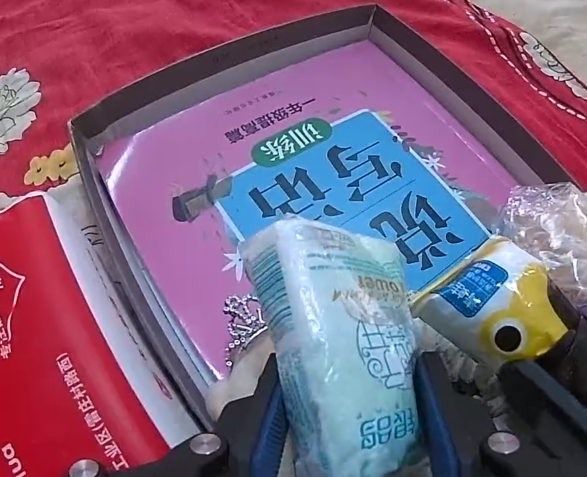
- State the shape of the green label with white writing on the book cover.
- A rounded oval.
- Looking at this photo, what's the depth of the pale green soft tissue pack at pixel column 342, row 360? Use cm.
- about 9.7 centimeters
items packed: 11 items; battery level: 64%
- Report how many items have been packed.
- 11 items
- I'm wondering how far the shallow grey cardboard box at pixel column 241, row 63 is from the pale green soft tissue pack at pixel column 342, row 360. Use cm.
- about 21.5 centimeters
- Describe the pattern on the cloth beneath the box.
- The cloth has a floral pattern with pale flowers.
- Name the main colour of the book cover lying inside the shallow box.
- The book cover is mainly pinkish purple.
